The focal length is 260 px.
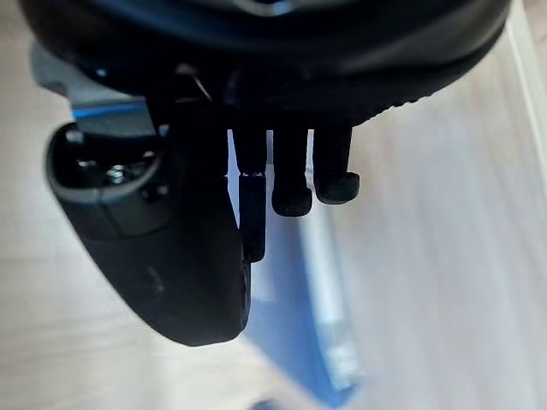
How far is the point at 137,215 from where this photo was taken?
0.050 m

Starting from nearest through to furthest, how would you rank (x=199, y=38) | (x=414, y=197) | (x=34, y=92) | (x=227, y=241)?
1. (x=199, y=38)
2. (x=227, y=241)
3. (x=414, y=197)
4. (x=34, y=92)

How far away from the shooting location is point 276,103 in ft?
0.192

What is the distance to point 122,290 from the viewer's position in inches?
2.42

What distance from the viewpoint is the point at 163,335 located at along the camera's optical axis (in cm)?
7.9

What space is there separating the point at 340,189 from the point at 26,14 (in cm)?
10.3

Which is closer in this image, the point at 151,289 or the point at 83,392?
the point at 151,289

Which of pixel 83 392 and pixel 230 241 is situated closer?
pixel 230 241

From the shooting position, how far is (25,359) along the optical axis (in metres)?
0.292

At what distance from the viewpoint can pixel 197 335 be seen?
3.26 inches

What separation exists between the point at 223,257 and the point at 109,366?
0.373 meters

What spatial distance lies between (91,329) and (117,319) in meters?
0.030

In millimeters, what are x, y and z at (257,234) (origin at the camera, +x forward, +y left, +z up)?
(128, 8, -14)

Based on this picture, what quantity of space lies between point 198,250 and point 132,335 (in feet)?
1.180

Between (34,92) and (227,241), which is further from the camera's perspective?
(34,92)

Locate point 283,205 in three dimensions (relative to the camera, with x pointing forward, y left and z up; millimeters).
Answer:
(125, -5, 0)

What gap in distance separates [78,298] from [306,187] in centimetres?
34.5

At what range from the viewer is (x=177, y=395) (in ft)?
1.138

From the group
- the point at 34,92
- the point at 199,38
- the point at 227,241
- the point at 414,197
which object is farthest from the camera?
the point at 34,92

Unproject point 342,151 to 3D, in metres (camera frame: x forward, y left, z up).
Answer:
(0.114, -0.030, 0.023)

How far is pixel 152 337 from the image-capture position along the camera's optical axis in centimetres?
34.3

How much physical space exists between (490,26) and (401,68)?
2.0 cm

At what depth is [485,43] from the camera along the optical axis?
55 millimetres
